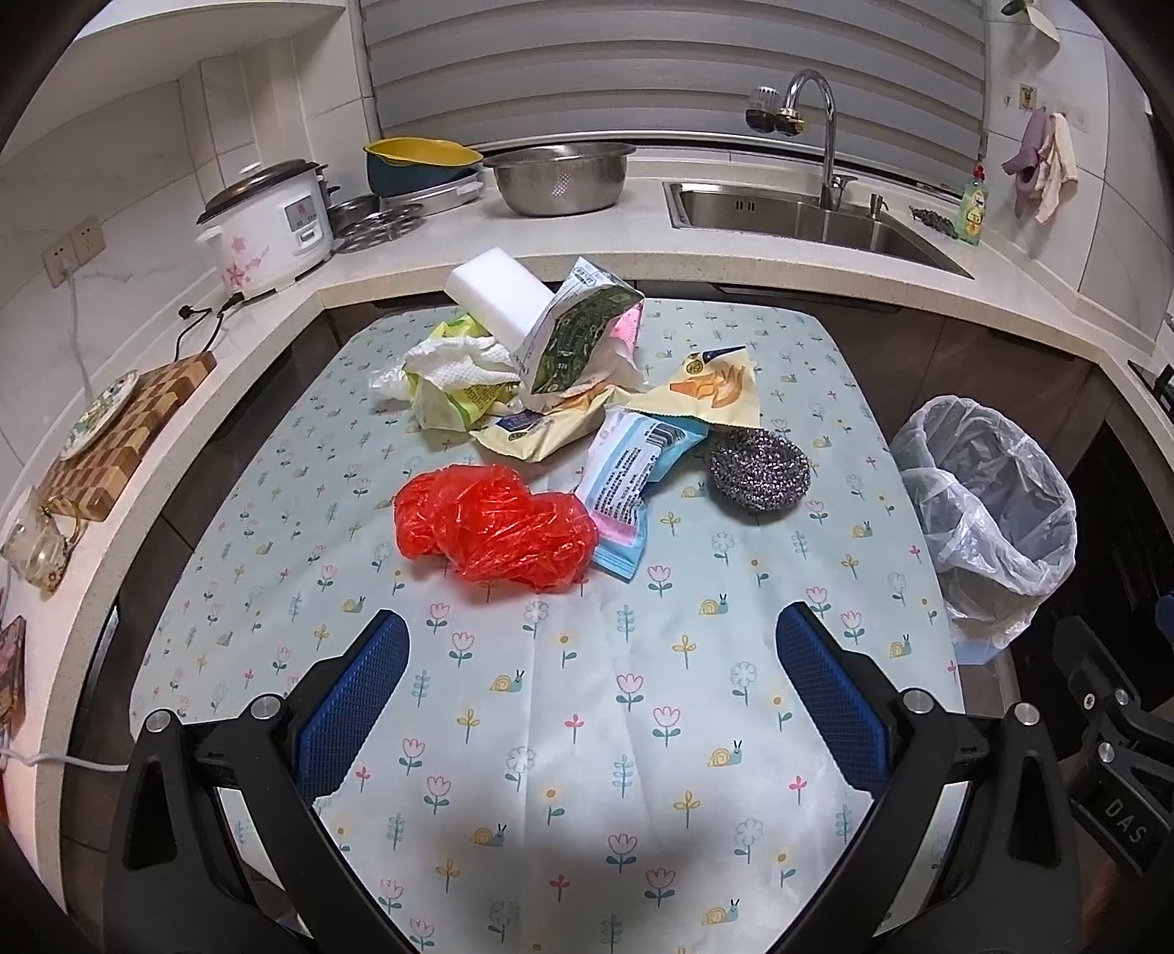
Prompt: If the white flower-printed rice cooker and the steel wool scrubber were towed in a line straight toward the camera, would the white flower-printed rice cooker be in front?
Response: No.

Prompt: Sliding the steel wool scrubber away from the white flower-printed rice cooker? Push it right or left, as the camera sees it?
Response: Right.

Prompt: In a mirrored, selfie-style preview of this shot, which way from the steel wool scrubber is the white flower-printed rice cooker: right or left?
Response: Right.

Prompt: If they were matching objects, which would take up more pixels in this wrist-camera shot, the white flower-printed rice cooker or the steel wool scrubber?
Response: The steel wool scrubber.

Prompt: If the photo is rotated 90 degrees clockwise, which ends up farther left: the white flower-printed rice cooker or the steel wool scrubber?
Response: The steel wool scrubber.

